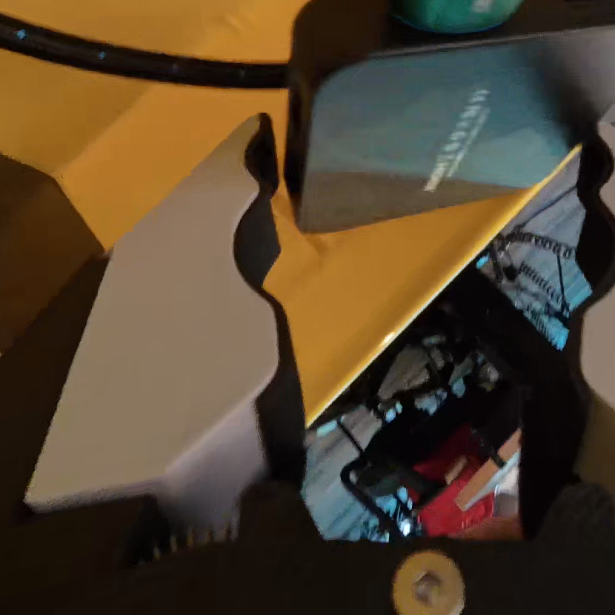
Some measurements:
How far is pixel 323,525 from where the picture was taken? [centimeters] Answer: 504.3 cm
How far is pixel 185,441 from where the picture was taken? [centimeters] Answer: 7.3 cm
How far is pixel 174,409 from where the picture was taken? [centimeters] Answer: 7.7 cm
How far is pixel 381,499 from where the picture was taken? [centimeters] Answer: 229.0 cm
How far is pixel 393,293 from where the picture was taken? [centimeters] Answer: 14.0 cm
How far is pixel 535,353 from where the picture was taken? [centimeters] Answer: 143.3 cm
